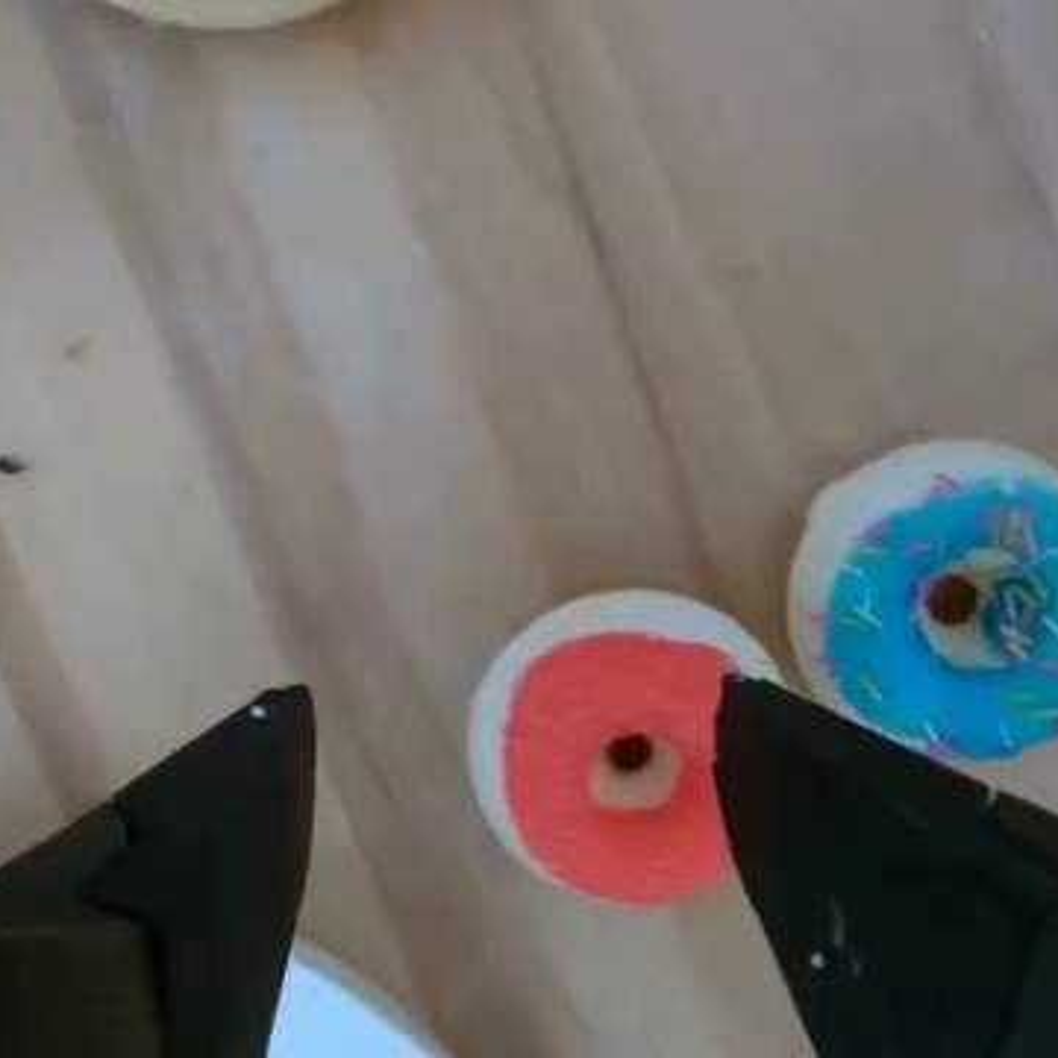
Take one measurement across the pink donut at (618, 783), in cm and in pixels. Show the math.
Physical span: about 4.6 cm
Opposite edges: (576, 889), (647, 592)
Apparent span = sqrt((647 - 576)^2 + (889 - 592)^2) = 305 px
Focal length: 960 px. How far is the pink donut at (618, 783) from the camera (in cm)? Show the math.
Depth = focal length * physical span / apparent span = 960 * 4.6 / 305 = 14.5 cm
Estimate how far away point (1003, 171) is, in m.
0.15
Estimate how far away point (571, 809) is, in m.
0.14
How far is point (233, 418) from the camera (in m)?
0.16
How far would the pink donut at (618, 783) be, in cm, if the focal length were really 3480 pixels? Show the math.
Depth = focal length * physical span / apparent span = 3480 * 4.6 / 305 = 52.5 cm
